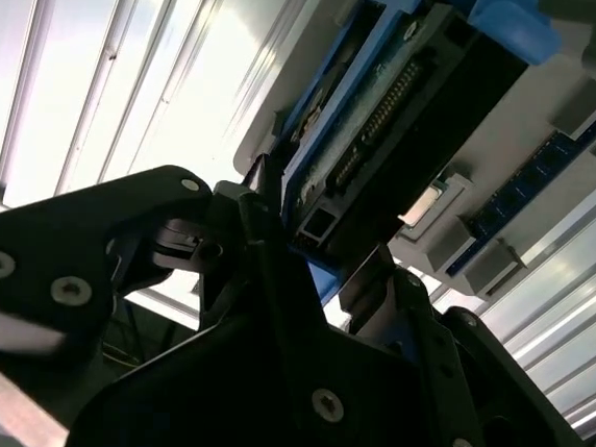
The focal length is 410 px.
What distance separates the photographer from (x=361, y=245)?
117 millimetres

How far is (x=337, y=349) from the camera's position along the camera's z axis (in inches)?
3.36

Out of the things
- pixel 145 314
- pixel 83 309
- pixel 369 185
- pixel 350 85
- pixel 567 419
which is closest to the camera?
pixel 83 309

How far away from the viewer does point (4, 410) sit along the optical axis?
0.063m

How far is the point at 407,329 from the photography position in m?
0.099

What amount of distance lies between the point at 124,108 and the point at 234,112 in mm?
69

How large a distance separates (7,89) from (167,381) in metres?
0.265

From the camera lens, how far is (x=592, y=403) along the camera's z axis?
1.261 feet

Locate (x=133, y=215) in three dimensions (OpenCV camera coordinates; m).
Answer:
(-0.036, -0.002, 0.090)

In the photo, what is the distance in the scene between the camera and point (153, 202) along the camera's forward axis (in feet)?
0.315

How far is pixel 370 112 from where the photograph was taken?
10.6cm

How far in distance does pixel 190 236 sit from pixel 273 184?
1.55 inches

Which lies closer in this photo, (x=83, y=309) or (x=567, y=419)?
(x=83, y=309)

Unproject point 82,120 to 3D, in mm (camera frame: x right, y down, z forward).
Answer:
(-137, -66, 257)

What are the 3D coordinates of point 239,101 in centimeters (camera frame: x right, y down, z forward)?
(-3.6, -7.4, 24.9)

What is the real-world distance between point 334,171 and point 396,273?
0.038 metres

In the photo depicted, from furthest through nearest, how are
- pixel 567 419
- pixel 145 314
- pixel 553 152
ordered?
pixel 145 314 > pixel 567 419 > pixel 553 152

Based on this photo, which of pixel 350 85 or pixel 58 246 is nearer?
pixel 58 246

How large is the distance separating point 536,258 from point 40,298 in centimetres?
32.2

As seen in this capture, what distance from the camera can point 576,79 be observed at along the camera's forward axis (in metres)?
0.232

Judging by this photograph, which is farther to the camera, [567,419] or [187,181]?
[567,419]

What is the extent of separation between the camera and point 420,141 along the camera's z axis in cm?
10.2

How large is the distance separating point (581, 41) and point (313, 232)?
3.58 inches
